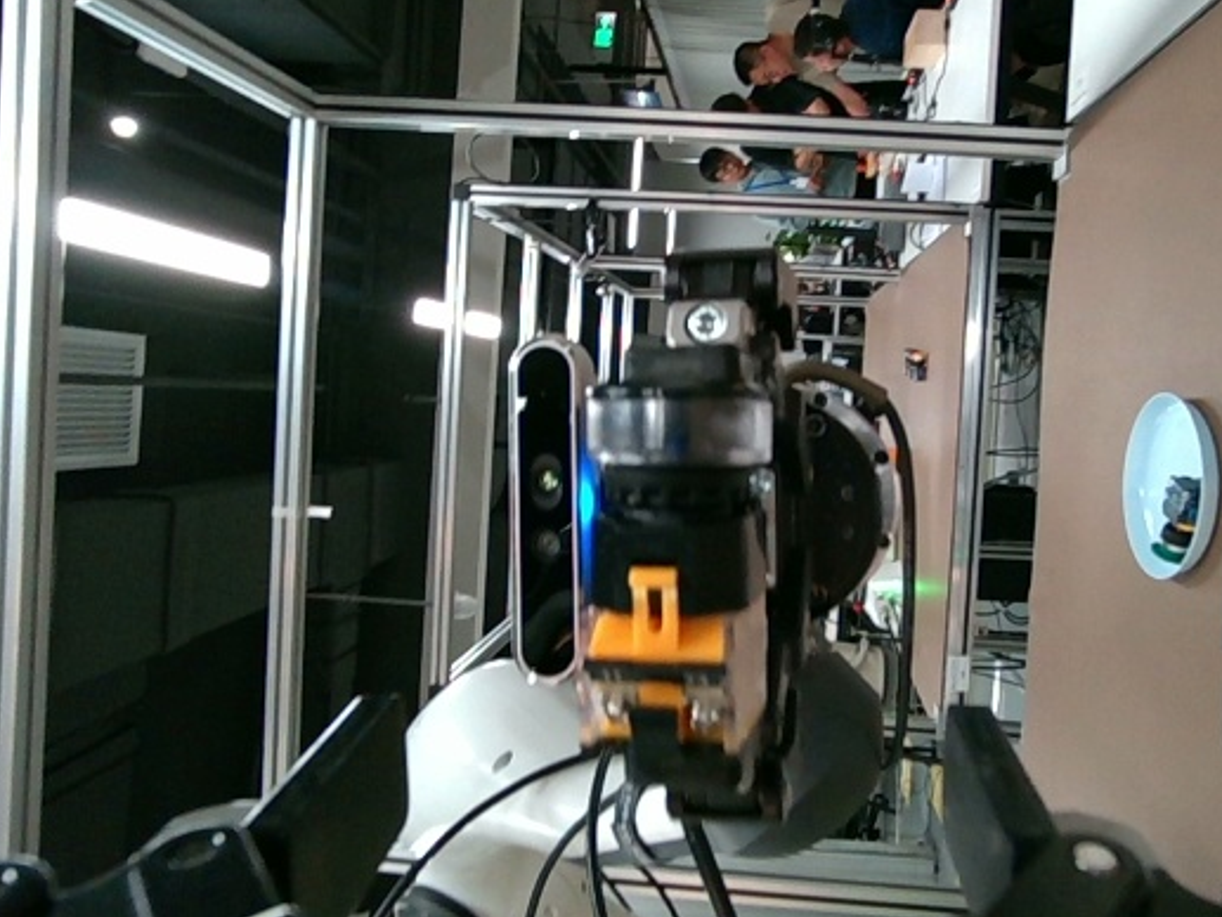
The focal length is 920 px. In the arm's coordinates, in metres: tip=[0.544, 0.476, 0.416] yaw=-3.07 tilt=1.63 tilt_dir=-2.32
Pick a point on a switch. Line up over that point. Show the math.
Switch: at (648, 653)
Going straight down, the gripper lands at: (683, 724)
Offset right in the picture: about 0.009 m (measured parallel to the ground, though from here the point appears left of the landing spot)
Offset up in the picture: about -0.009 m (measured parallel to the ground, though from here the point appears above the landing spot)
Picture right, in the arm's axes = (cos(yaw), sin(yaw)) = (cos(-3.07), sin(-3.07)) = (-0.997, -0.072)
Picture up, in the arm's axes = (-sin(yaw), cos(yaw)) = (0.072, -0.997)
Move = offset right * picture right + offset up * picture up = 0.009 * (-0.997, -0.072) + (-0.009) * (0.072, -0.997) = (-0.010, 0.008) m
Target = tip + move = (0.544, 0.476) + (-0.010, 0.008) = (0.534, 0.484) m
Distance to move = sqrt((-0.010)^2 + 0.008^2) = 0.013 m
Lined up already (within 0.02 m)? 0.013 < 0.02, so yes
